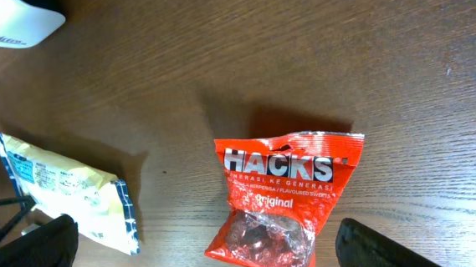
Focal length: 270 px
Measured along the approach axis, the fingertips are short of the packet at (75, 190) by 21.0 centimetres.
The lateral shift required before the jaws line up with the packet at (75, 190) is 16.8 centimetres to the left.
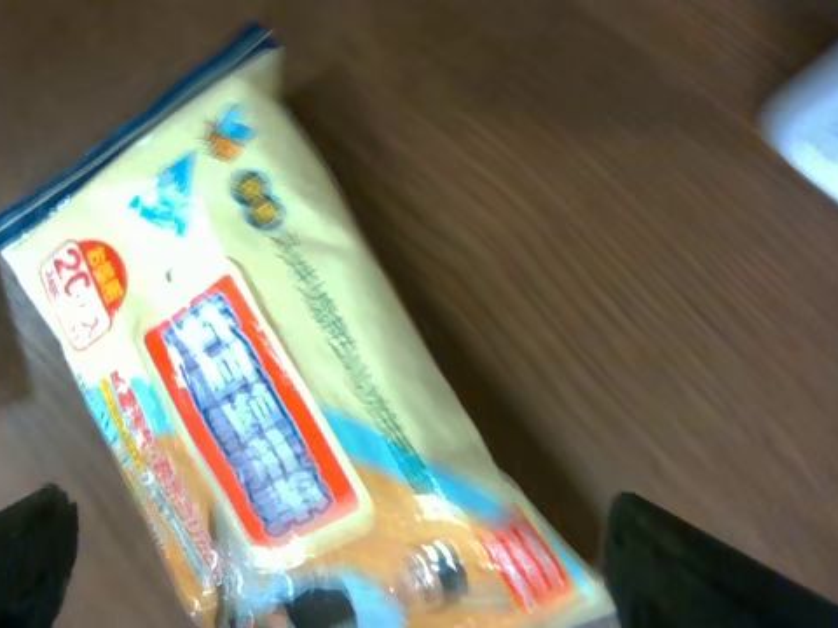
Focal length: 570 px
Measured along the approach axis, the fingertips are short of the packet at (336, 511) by 6.4 centimetres.
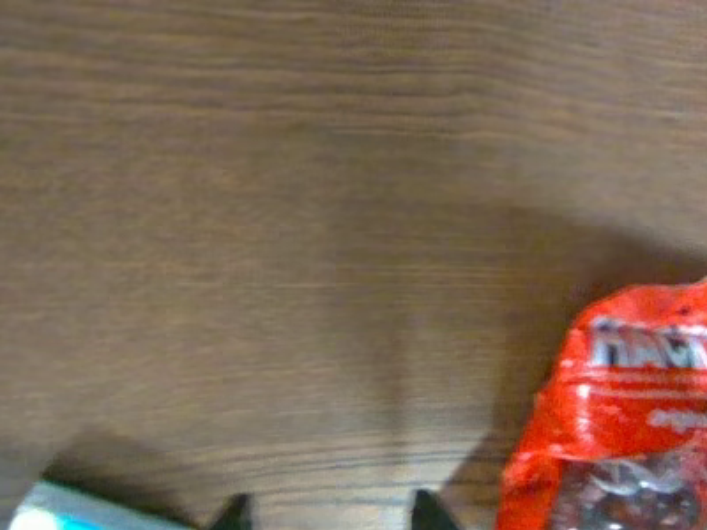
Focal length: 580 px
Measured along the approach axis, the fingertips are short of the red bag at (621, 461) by 11.6 centimetres.
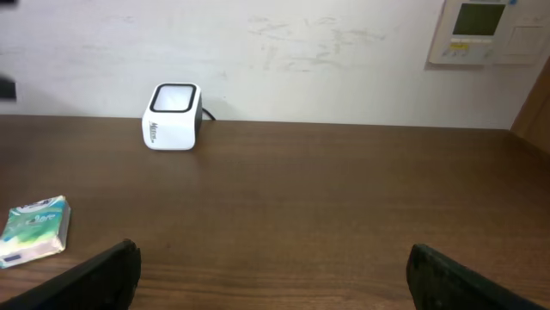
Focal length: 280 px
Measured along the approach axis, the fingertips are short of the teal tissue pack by 14.5 centimetres.
